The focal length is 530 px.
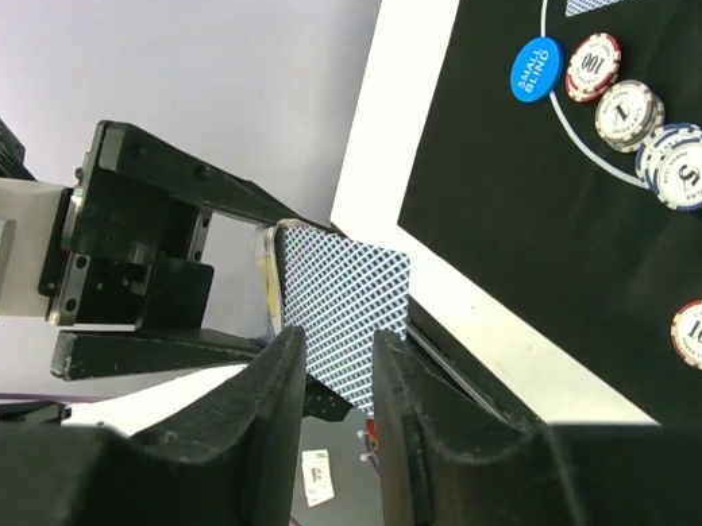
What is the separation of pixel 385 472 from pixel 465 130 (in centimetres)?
43.9

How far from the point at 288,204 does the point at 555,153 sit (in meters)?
0.438

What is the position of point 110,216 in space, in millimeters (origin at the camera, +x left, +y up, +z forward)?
(110, 21, 242)

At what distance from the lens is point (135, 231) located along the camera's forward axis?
10.08 inches

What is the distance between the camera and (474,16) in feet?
1.635

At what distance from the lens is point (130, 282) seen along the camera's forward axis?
27.5cm

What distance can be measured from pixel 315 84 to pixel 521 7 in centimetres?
33.0

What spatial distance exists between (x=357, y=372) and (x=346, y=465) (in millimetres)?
530

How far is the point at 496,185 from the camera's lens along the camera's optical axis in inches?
18.26

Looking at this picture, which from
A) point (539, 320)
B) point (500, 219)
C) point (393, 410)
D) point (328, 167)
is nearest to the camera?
point (393, 410)

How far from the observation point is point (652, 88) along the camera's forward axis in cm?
34.0

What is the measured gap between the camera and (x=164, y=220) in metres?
0.270

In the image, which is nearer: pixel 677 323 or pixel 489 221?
pixel 677 323

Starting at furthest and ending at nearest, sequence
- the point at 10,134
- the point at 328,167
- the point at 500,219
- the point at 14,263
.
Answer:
the point at 328,167
the point at 500,219
the point at 10,134
the point at 14,263

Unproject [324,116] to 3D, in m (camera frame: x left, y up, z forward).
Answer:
(0.036, 0.202, 0.737)

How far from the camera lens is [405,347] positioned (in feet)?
0.412

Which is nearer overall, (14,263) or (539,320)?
(14,263)

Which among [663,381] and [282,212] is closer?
[282,212]

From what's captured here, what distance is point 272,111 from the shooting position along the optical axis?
705 millimetres

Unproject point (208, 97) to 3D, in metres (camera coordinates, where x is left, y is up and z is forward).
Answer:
(0.178, 0.207, 0.666)

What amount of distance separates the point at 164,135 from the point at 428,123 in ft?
1.088

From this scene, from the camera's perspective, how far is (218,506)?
2.06 inches

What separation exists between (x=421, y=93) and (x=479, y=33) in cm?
9.4
